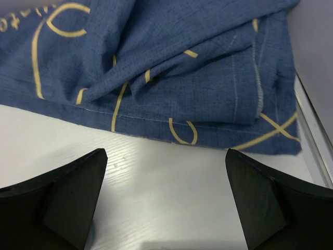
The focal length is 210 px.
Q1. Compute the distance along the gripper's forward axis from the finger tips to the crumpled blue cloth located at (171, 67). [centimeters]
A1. About 7.8 cm, forward only.

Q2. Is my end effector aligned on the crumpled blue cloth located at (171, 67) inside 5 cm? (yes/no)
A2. Yes.

